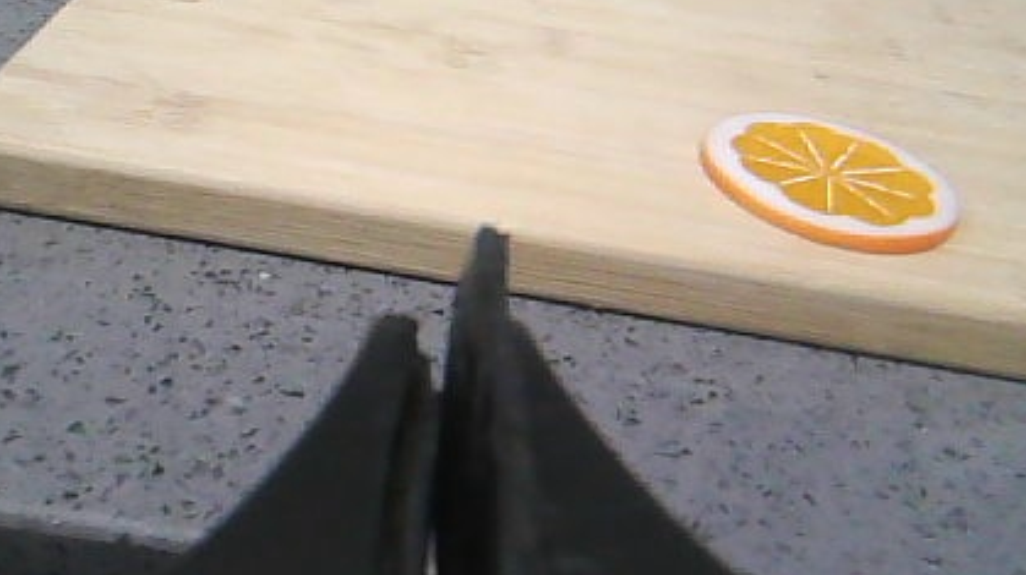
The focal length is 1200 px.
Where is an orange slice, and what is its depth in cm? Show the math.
Position in the image: (831, 184)
Edges: (703, 141), (954, 224)
Apparent size = sqrt((954 - 703)^2 + (224 - 141)^2) = 264 px
True size ≈ 5.8 cm
Depth = focal length * true size / apparent size = 1200 * 5.8 / 264 = 26.4 cm
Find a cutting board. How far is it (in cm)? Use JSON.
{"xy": [336, 62], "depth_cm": 30.7}
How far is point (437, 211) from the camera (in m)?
0.25
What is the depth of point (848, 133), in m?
0.30
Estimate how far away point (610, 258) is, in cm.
24.9
